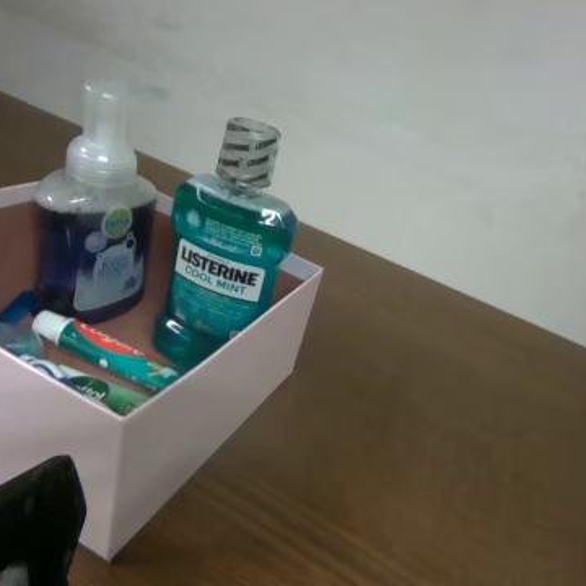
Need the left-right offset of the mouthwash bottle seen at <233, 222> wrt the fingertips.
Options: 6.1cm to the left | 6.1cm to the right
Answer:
6.1cm to the left
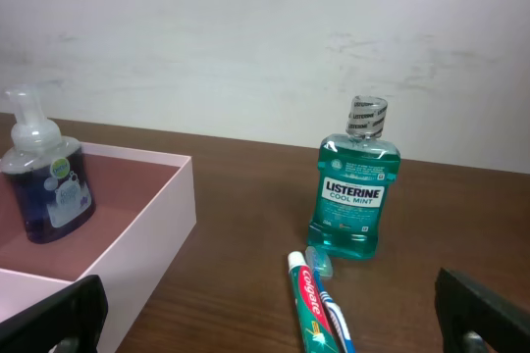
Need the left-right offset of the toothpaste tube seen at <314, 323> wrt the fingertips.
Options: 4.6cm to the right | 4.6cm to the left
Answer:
4.6cm to the right
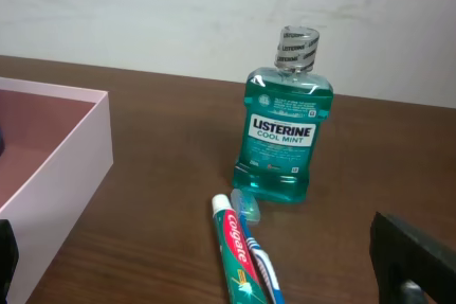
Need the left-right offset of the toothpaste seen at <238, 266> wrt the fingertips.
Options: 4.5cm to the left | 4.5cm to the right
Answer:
4.5cm to the right
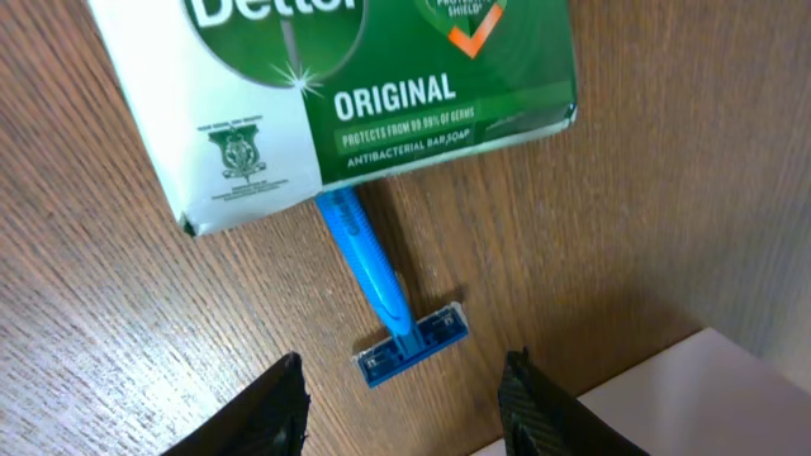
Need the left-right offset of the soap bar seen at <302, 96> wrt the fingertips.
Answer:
1.6cm to the left.
